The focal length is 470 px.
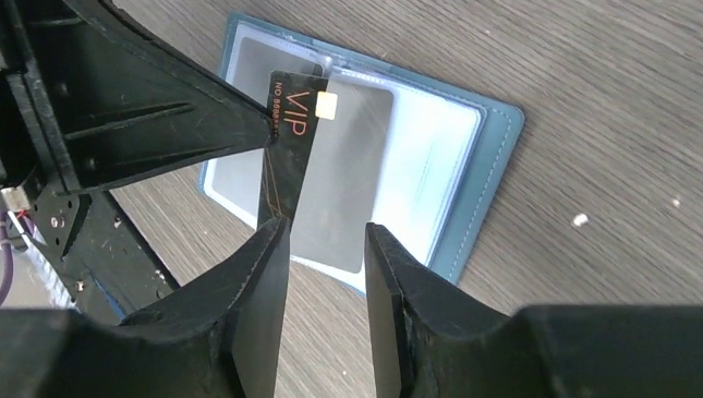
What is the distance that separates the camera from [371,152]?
0.197 metres

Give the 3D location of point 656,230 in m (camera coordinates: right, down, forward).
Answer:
(0.102, 0.010, 0.161)

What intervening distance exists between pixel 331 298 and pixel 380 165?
0.261 ft

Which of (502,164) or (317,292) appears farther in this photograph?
(317,292)

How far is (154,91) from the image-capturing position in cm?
17.5

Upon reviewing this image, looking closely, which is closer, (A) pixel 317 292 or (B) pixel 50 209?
(A) pixel 317 292

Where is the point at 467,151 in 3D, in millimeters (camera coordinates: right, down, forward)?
(43, -18, 179)

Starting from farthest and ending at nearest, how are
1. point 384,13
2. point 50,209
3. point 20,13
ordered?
point 50,209 → point 384,13 → point 20,13

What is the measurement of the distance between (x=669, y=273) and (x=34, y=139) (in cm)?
22.0

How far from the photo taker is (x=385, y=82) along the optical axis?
0.192 meters

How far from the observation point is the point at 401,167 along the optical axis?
0.637 feet

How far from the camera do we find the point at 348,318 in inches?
9.26

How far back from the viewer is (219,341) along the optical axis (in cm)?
6.3

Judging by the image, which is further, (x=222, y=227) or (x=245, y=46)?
(x=222, y=227)

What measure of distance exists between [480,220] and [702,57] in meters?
0.089

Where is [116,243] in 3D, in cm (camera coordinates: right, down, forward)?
(-17.1, 3.2, 33.6)

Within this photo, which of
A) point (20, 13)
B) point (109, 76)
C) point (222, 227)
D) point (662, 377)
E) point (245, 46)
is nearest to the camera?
point (662, 377)

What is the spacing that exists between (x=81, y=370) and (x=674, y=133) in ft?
0.577

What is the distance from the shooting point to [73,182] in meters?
0.168

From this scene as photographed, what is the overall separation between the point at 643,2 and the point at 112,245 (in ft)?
1.122

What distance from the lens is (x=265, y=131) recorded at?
0.652 ft

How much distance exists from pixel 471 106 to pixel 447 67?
0.81 inches

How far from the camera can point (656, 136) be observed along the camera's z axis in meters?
0.157
